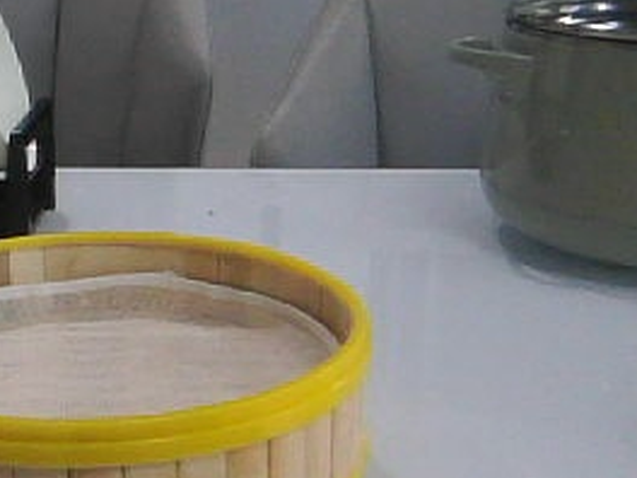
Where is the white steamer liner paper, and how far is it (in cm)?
(85, 346), 54.6 cm
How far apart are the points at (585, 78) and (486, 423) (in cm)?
25.1
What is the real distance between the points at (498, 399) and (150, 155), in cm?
98.4
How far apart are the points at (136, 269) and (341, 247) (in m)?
0.25
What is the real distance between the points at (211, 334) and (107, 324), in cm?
5.2
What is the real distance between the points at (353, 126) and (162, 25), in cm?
50.5
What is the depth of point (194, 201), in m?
0.90
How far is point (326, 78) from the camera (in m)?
1.05
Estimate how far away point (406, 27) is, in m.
1.09
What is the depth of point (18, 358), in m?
0.53
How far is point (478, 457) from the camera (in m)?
0.51
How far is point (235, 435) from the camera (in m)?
0.39
